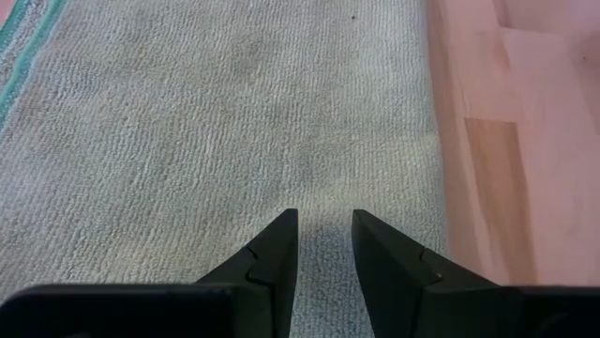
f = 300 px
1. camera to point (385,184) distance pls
13.9 centimetres
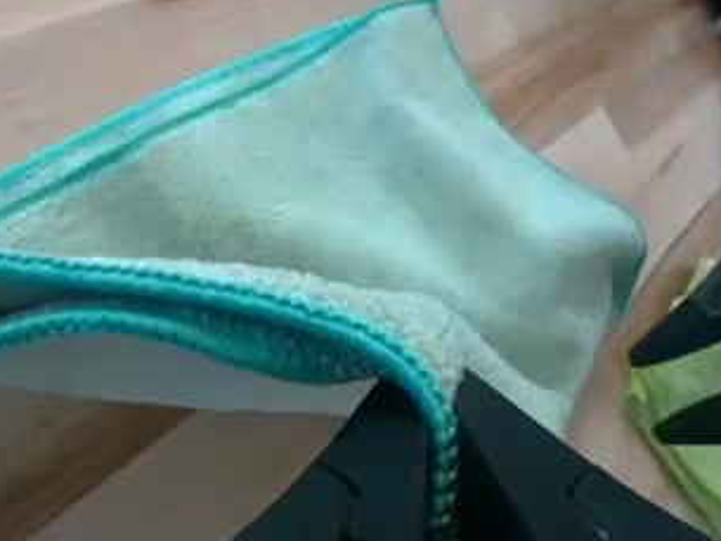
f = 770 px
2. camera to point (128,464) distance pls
23.0 centimetres
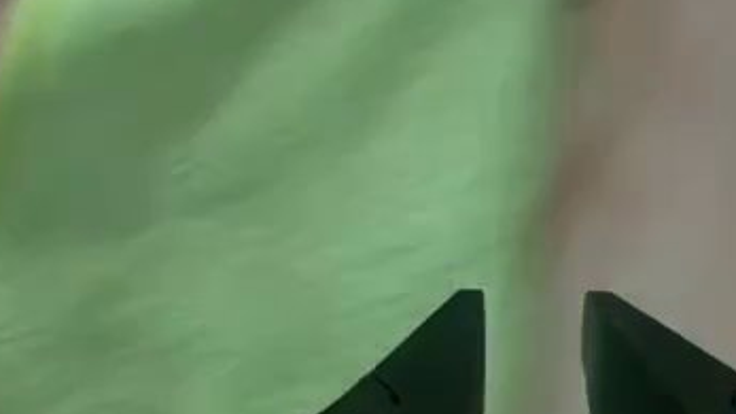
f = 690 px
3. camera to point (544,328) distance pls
18.7 centimetres
